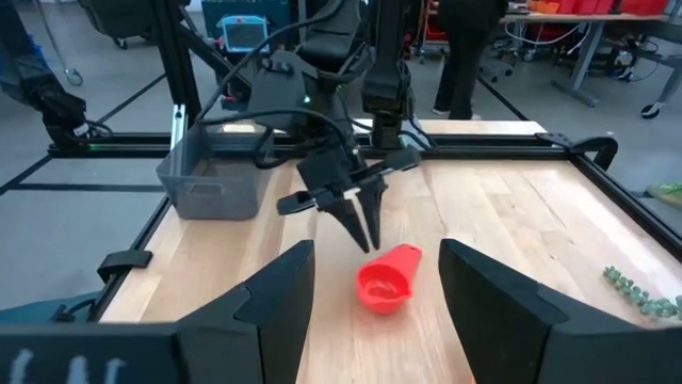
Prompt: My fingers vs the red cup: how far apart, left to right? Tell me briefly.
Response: Best guess: 3.8 cm to the right.

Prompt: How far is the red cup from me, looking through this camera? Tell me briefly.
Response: It's 39.5 cm away.

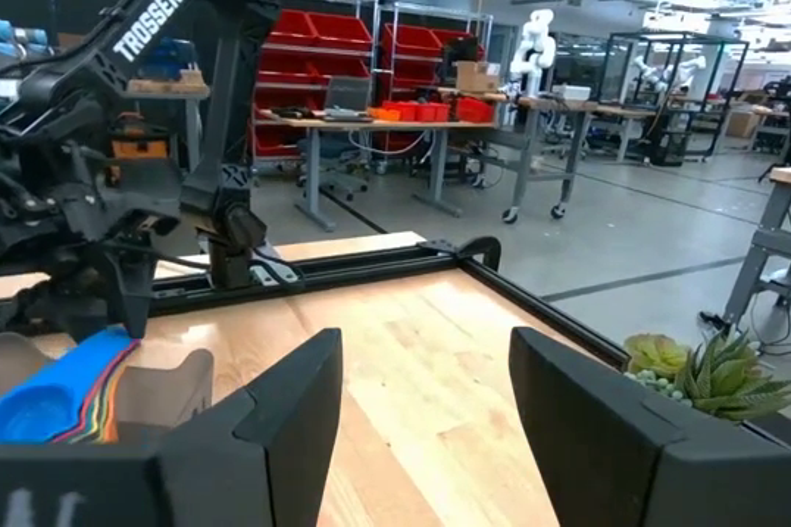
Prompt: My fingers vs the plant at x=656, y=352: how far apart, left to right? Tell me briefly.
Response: Best guess: 24.3 cm to the right.

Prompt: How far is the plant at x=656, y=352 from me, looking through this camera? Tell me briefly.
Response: It's 43.0 cm away.

